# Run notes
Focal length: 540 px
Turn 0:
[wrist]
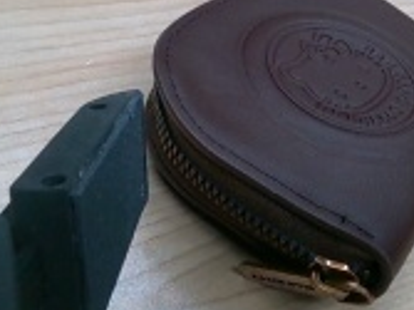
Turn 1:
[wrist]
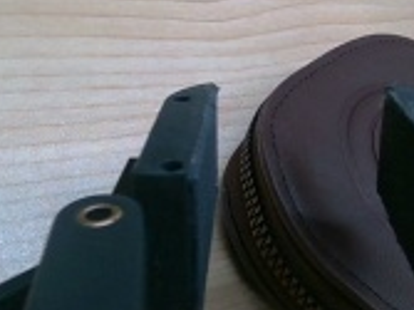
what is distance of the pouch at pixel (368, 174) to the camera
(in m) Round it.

0.13 m

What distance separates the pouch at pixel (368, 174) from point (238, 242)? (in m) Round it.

0.03 m

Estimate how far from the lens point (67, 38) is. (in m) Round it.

0.16 m

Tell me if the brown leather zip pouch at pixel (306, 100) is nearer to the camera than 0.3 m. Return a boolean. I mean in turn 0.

true

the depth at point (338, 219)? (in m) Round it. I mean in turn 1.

0.11 m

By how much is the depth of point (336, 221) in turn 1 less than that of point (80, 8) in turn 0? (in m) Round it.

0.08 m

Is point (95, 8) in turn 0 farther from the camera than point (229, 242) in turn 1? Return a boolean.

true

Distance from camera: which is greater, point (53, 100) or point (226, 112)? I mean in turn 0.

point (53, 100)

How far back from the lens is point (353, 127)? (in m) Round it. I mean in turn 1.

0.13 m

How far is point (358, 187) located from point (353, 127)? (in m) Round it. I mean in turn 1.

0.02 m

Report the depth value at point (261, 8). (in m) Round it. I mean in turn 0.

0.16 m

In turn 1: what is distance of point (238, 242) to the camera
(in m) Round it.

0.13 m

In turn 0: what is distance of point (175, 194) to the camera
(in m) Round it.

0.15 m

